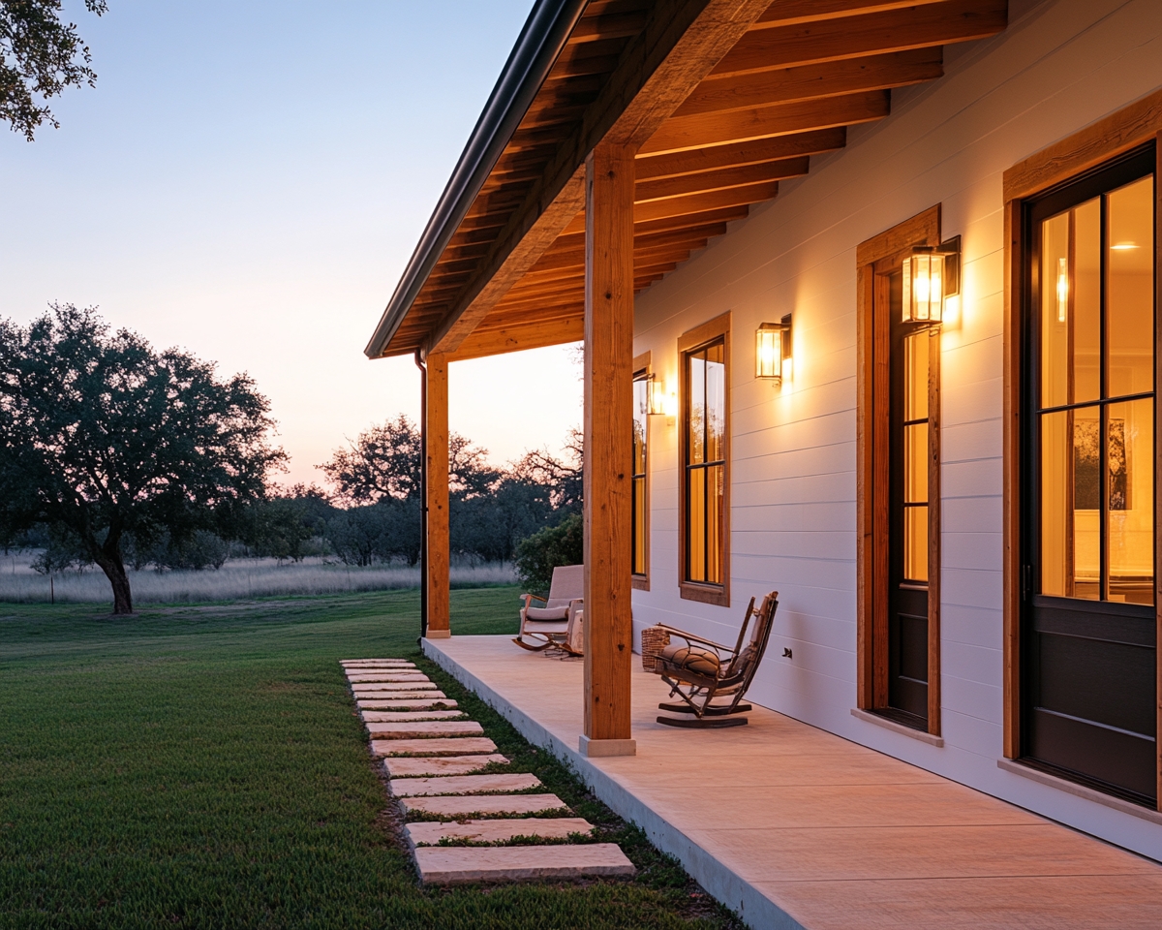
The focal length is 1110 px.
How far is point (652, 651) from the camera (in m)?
6.723
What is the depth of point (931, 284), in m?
4.805
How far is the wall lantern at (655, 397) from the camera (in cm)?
930.5
